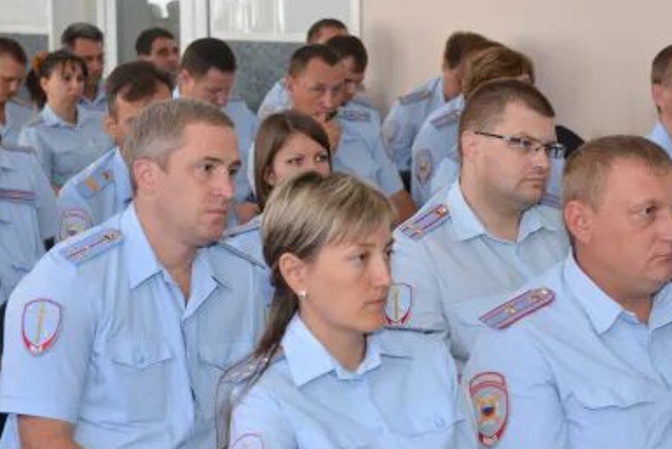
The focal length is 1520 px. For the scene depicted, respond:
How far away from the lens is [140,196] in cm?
280

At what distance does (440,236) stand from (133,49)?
6.19 m

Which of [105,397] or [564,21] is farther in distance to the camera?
[564,21]

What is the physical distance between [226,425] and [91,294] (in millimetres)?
562

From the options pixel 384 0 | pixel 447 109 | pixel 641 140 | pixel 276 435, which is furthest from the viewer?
pixel 384 0

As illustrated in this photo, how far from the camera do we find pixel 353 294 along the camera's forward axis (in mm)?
2176

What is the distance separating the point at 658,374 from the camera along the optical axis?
2.47m

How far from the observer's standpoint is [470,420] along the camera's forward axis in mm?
2285

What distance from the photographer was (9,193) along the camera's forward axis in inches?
172

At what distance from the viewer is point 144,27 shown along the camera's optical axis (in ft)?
30.0

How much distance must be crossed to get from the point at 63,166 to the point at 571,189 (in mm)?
3773

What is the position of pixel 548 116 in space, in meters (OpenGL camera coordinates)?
(0.47, 0.24, -3.34)

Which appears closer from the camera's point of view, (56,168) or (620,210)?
(620,210)

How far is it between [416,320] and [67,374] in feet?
2.47

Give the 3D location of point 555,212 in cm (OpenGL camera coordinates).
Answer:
(51, 3, -350)

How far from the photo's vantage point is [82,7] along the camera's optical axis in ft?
30.7

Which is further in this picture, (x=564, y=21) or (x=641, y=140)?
(x=564, y=21)

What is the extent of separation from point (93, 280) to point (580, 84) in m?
4.21

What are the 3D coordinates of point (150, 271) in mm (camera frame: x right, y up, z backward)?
(-333, -85, -2735)

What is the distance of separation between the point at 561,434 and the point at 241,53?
592cm

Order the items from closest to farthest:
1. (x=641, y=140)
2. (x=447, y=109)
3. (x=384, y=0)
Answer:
(x=641, y=140) → (x=447, y=109) → (x=384, y=0)

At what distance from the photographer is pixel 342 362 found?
2.21 m

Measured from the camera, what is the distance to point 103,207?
15.1 ft
